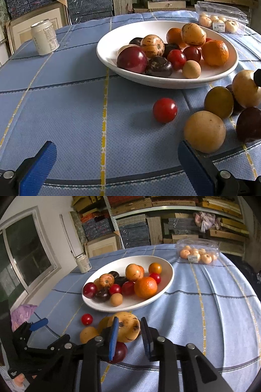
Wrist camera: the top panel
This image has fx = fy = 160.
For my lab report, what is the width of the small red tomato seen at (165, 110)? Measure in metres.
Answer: 0.027 metres
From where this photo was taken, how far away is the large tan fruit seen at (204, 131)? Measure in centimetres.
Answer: 12.2 centimetres
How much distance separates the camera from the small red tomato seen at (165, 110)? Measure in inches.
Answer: 6.1 inches
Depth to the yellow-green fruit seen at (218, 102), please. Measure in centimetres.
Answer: 14.3 centimetres
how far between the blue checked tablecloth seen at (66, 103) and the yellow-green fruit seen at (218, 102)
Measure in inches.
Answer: 7.8 inches
